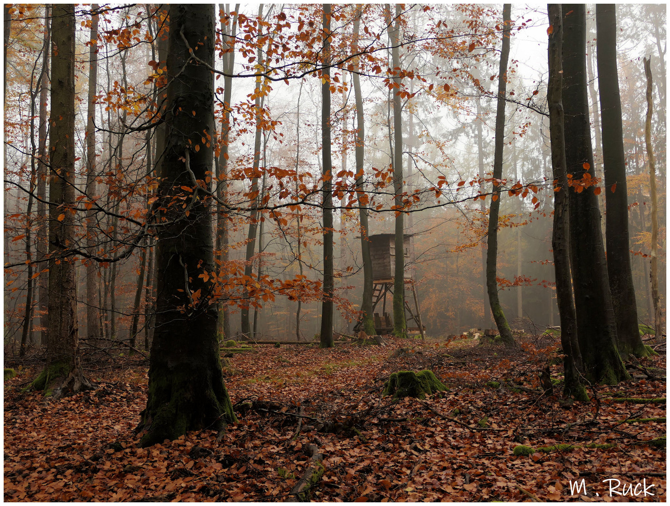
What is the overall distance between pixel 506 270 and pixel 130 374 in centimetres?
2890

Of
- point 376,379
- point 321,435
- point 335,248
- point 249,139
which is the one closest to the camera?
point 321,435

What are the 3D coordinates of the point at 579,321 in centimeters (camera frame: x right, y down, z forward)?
(365, 103, 581)

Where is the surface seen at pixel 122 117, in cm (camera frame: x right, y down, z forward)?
(-216, -138, 396)

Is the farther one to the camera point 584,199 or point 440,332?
point 440,332

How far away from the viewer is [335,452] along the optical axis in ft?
12.5

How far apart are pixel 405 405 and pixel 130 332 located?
7.10 meters

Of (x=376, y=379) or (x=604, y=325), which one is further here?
(x=376, y=379)

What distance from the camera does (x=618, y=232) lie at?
7023 mm

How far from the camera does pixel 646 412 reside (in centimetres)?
425

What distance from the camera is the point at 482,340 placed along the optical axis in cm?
1245

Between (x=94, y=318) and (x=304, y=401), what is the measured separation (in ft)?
29.0

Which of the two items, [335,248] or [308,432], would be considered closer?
[308,432]

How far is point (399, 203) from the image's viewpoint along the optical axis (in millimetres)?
3955

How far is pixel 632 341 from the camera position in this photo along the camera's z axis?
6.97 m

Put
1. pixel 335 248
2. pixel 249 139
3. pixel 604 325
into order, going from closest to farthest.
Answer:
pixel 604 325, pixel 249 139, pixel 335 248

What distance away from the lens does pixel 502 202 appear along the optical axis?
92.7ft

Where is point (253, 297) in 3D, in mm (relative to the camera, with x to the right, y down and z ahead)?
(-764, 416, 3654)

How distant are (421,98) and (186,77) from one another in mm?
25512

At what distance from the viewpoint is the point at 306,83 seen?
24.0 metres

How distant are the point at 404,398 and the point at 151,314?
12.1 ft

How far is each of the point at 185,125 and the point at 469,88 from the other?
26.2m

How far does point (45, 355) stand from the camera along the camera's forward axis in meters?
9.01
